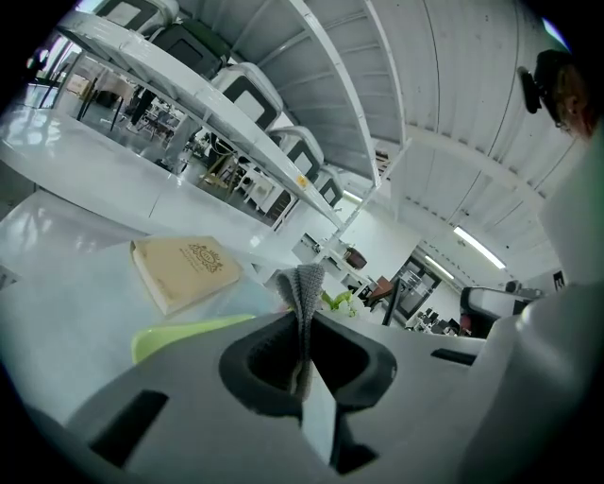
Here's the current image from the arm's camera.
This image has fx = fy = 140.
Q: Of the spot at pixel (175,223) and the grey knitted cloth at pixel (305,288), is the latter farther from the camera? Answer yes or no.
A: No.
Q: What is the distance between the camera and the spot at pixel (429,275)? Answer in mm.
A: About 4174 mm.
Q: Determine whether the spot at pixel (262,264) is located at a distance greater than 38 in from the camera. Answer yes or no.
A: No.
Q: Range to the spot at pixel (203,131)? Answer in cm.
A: About 328.5 cm.
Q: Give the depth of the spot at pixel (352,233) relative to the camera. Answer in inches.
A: About 189.3 in.
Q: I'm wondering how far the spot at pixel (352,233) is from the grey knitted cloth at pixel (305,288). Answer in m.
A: About 5.036 m.
